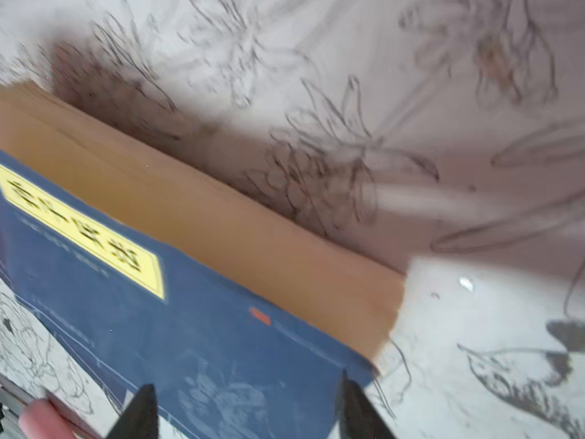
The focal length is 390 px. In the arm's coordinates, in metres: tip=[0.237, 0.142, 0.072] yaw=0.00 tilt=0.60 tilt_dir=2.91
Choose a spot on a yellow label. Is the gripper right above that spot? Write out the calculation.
Yellow label: at (113, 249)
Spot straight below the gripper: (291, 339)
Offset right in the picture ≈ -0.075 m
Offset up in the picture ≈ 0.008 m
Picture right, in the arm's axes = (cos(yaw), sin(yaw)) = (cos(0.00), sin(0.00)) = (1.000, 0.000)
Picture up, in the arm's axes = (-sin(yaw), cos(yaw)) = (0.000, 1.000)
Move = offset right × picture right + offset up × picture up = -0.075 × (1.000, 0.000) + 0.008 × (0.000, 1.000) = (-0.075, 0.008) m
Goal = tip + move = (0.237, 0.142) + (-0.075, 0.008) = (0.162, 0.150) m
Distance to move = √((-0.075)² + 0.008²) = 0.075 m
Lined up (within 0.02 m)? 0.075 ≥ 0.02, so no
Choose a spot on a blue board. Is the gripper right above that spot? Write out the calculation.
Blue board: at (151, 320)
Spot straight below the gripper: (291, 339)
Offset right in the picture ≈ -0.072 m
Offset up in the picture ≈ -0.030 m, ignoring height (the point only appears above the landing spot because of the viewpoint)
Picture right, in the arm's axes = (cos(yaw), sin(yaw)) = (cos(0.00), sin(0.00)) = (1.000, 0.000)
Picture up, in the arm's axes = (-sin(yaw), cos(yaw)) = (0.000, 1.000)
Move = offset right × picture right + offset up × picture up = -0.072 × (1.000, 0.000) + (-0.030) × (0.000, 1.000) = (-0.072, -0.030) m
Goal = tip + move = (0.237, 0.142) + (-0.072, -0.030) = (0.165, 0.112) m
Distance to move = √((-0.072)² + (-0.030)²) = 0.078 m
Lined up (within 0.02 m)? 0.078 ≥ 0.02, so no
